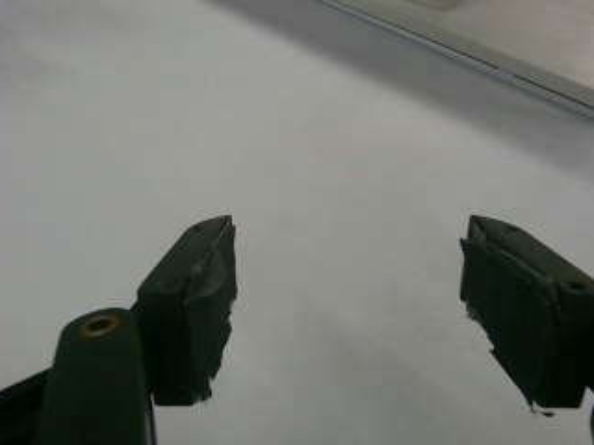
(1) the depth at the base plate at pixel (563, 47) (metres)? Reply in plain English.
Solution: The range from the camera to the base plate at pixel (563, 47) is 0.218 m.
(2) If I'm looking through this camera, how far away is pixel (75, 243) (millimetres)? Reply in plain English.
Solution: From the viewpoint of this photo, pixel (75, 243) is 196 mm away.
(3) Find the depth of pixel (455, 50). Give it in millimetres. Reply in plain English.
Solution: Looking through the camera, pixel (455, 50) is about 233 mm away.
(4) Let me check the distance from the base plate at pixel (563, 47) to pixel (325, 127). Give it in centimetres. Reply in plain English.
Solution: The segment joining the base plate at pixel (563, 47) and pixel (325, 127) has a length of 14.1 cm.
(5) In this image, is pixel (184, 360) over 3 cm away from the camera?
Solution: Yes
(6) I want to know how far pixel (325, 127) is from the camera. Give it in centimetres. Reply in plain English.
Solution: The z-distance from the camera to pixel (325, 127) is 22.4 cm.
